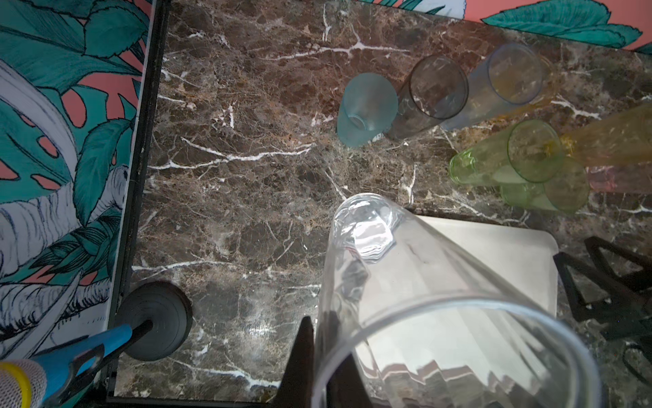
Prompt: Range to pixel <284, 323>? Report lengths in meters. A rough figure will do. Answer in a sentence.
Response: Its depth is about 0.40 meters.

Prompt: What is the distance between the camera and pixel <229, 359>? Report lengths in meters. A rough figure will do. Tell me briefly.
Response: 0.39 meters or so.

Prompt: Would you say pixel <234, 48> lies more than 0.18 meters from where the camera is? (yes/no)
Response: yes

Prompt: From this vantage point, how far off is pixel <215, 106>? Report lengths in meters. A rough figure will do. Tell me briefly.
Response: About 0.41 meters from the camera.

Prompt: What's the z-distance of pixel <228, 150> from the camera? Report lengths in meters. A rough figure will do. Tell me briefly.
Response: Depth: 0.41 meters.

